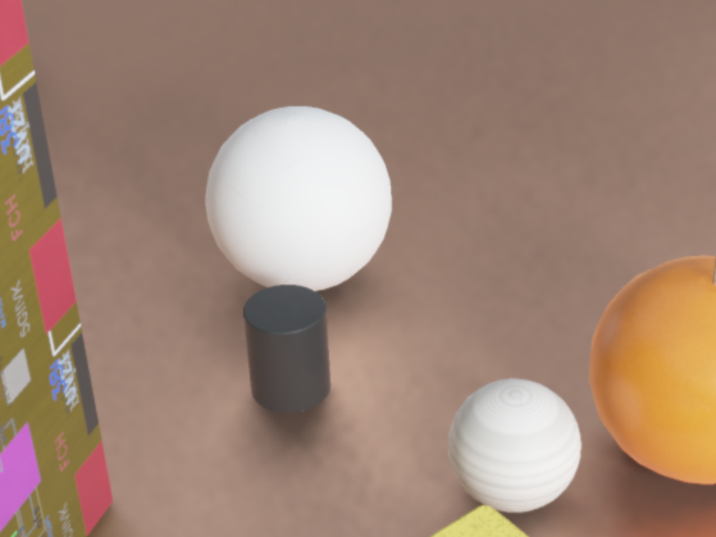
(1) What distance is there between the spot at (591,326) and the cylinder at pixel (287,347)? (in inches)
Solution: about 5 in
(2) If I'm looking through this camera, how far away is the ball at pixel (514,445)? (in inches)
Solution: about 17 in
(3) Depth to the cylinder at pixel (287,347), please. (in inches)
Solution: about 19 in
